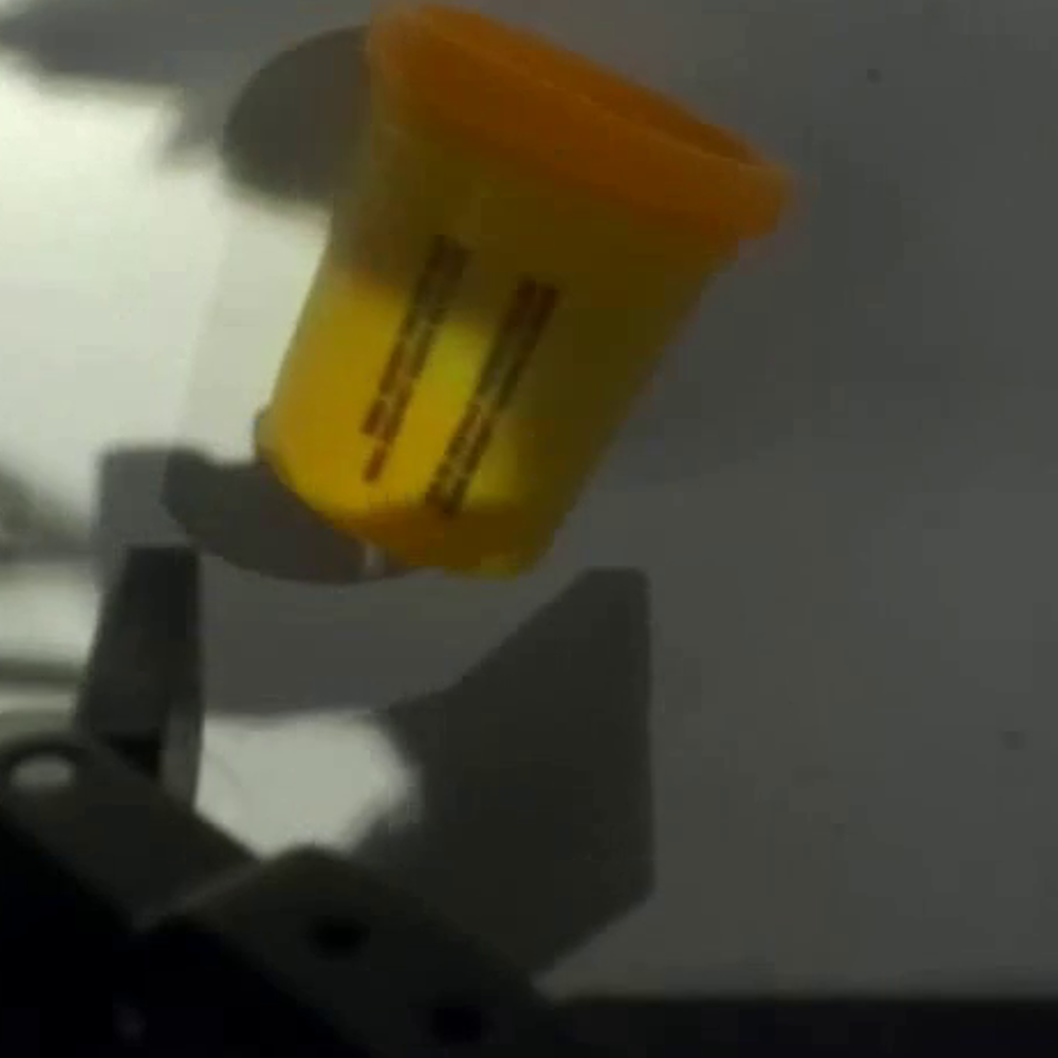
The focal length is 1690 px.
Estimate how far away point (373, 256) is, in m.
0.184
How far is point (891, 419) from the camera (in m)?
0.227
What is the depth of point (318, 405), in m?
0.190
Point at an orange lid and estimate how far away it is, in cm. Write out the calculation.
Location: (472, 72)
Edges: (368, 35), (782, 203)
Apparent size = sqrt((782 - 368)^2 + (203 - 35)^2) = 447 px
Actual size ≈ 4.9 cm
Distance = focal length * actual size / apparent size = 1690 * 4.9 / 447 = 18.5 cm
